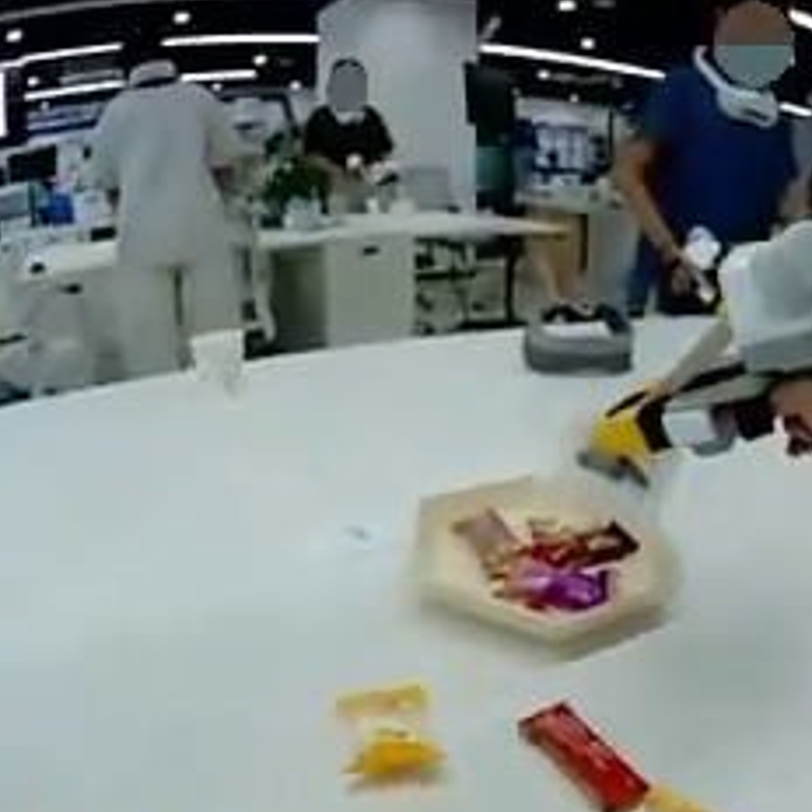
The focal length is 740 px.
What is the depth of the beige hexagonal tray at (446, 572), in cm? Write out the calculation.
Actual size: about 20.5 cm
Opposite edges: (411, 561), (677, 561)
Apparent size = 677 - 411 = 266 px
Distance = focal length * actual size / apparent size = 740 * 20.5 / 266 = 57.0 cm
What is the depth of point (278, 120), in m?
5.403
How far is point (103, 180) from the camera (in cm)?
204.6
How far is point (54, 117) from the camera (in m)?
5.126
